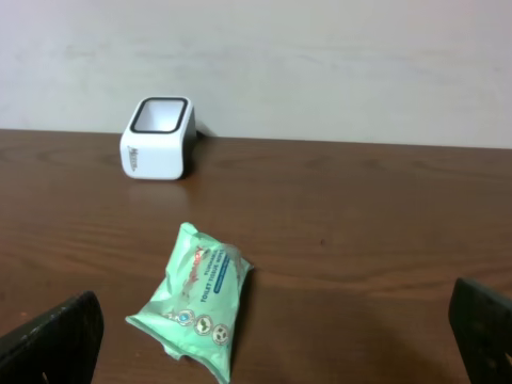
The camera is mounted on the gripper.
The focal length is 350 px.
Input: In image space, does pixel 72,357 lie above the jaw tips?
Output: No.
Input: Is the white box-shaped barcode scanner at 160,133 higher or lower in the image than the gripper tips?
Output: The white box-shaped barcode scanner at 160,133 is higher in the image.
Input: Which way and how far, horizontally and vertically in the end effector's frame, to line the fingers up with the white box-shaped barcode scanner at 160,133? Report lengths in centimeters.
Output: You'd move 14.7 centimeters left and 5.2 centimeters down.
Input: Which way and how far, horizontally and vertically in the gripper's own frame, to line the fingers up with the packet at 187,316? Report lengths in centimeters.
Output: Shift 5.7 centimeters left and 11.0 centimeters down.
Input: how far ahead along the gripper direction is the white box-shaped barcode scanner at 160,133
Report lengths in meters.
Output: Something like 0.381 meters.
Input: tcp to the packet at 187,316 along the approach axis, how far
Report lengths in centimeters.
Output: Around 11.2 centimeters to go.
